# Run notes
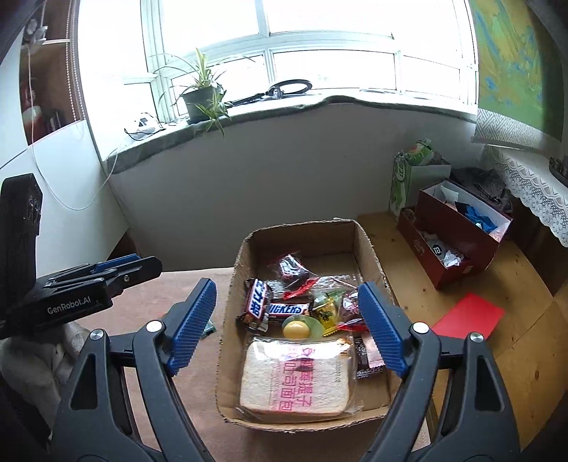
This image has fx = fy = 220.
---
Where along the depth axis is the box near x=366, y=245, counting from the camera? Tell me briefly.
Roughly 0.276 m.
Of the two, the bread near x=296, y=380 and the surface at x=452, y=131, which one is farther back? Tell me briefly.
The surface at x=452, y=131, I'd say.
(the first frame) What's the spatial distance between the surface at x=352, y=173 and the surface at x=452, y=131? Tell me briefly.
I get 0.477 m.
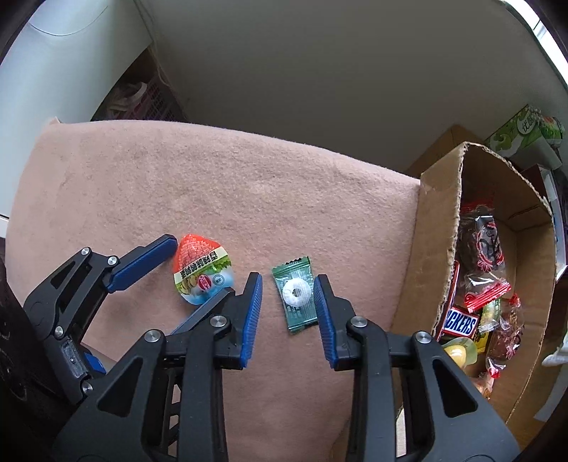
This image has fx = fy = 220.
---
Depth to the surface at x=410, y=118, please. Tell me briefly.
Approximately 0.540 m.
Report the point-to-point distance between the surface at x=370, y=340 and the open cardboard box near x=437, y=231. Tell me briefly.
0.086 m
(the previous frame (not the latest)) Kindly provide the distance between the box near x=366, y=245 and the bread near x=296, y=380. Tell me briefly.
Somewhere around 0.188 m.
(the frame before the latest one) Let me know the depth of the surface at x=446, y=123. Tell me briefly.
Roughly 0.603 m.
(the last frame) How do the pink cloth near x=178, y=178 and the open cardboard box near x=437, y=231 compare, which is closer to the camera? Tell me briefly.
The open cardboard box, I think.
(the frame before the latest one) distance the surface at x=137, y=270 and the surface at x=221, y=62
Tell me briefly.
I get 1.419 m.
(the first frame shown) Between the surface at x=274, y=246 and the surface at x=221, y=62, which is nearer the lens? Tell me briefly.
The closer one is the surface at x=274, y=246.
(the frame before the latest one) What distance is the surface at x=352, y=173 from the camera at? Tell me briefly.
Approximately 0.727 m.
